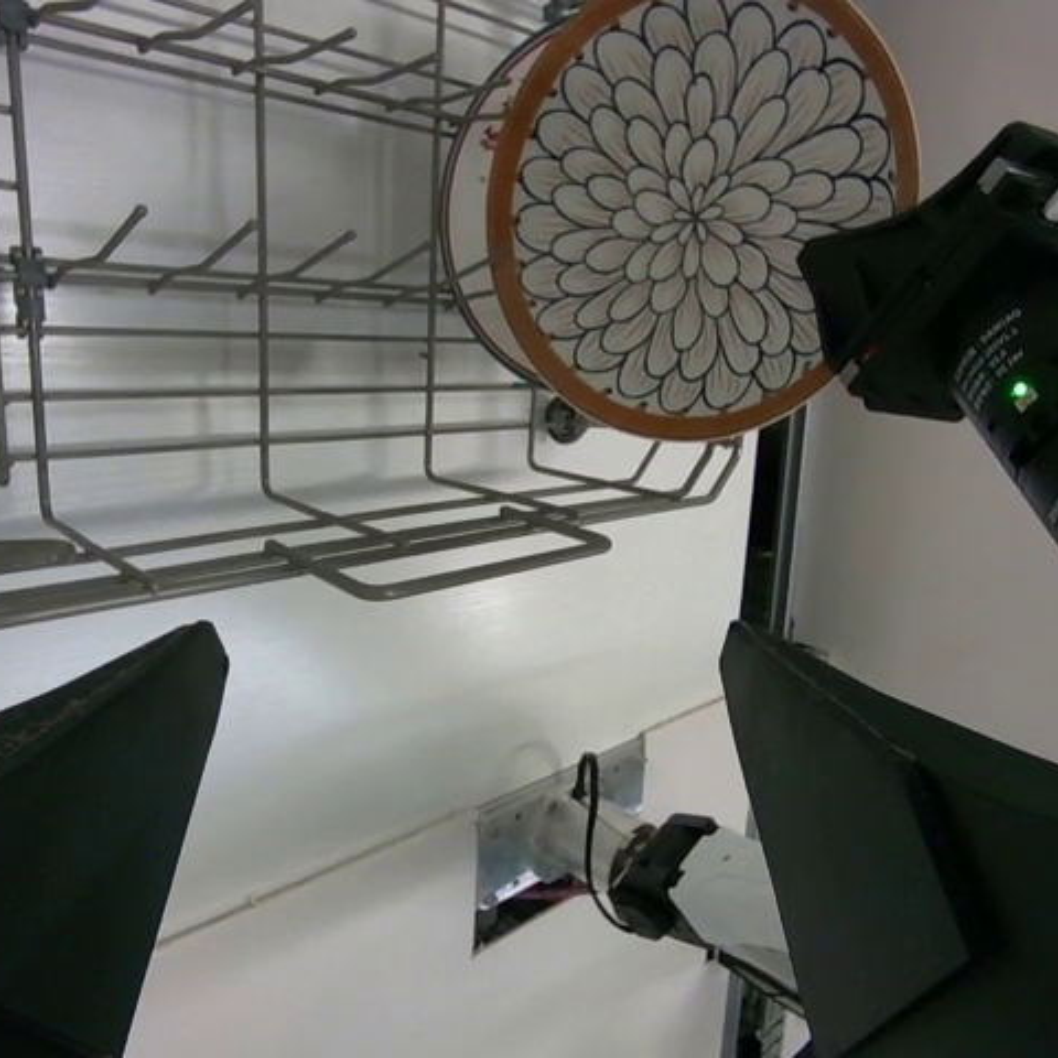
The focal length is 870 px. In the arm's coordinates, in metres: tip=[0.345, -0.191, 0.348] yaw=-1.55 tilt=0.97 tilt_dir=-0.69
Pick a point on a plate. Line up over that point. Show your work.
Plate: at (686, 137)
Going straight down, the gripper lands at: (4, 482)
Offset right in the picture ≈ 0.274 m
Offset up in the picture ≈ 0.151 m
Picture right, in the arm's axes = (cos(yaw), sin(yaw)) = (cos(-1.55), sin(-1.55)) = (0.021, -1.000)
Picture up, in the arm's axes = (-sin(yaw), cos(yaw)) = (1.000, 0.021)
Move = offset right * picture right + offset up * picture up = 0.274 * (0.021, -1.000) + 0.151 * (1.000, 0.021) = (0.157, -0.271) m
Goal = tip + move = (0.345, -0.191) + (0.157, -0.271) = (0.502, -0.462) m
Length of the move = sqrt(0.157^2 + (-0.271)^2) = 0.313 m
Lined up before moving (within 0.02 m)? 0.313 >= 0.02, so no
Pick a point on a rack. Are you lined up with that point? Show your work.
Rack: at (397, 351)
Going straight down, the gripper lands at: (4, 482)
Offset right in the picture ≈ 0.228 m
Offset up in the picture ≈ 0.053 m
Picture right, in the arm's axes = (cos(yaw), sin(yaw)) = (cos(-1.55), sin(-1.55)) = (0.021, -1.000)
Picture up, in the arm's axes = (-sin(yaw), cos(yaw)) = (1.000, 0.021)
Move = offset right * picture right + offset up * picture up = 0.228 * (0.021, -1.000) + 0.053 * (1.000, 0.021) = (0.058, -0.227) m
Goal = tip + move = (0.345, -0.191) + (0.058, -0.227) = (0.403, -0.418) m
Length of the move = sqrt(0.058^2 + (-0.227)^2) = 0.234 m
Lined up (within 0.02 m)? 0.234 >= 0.02, so no
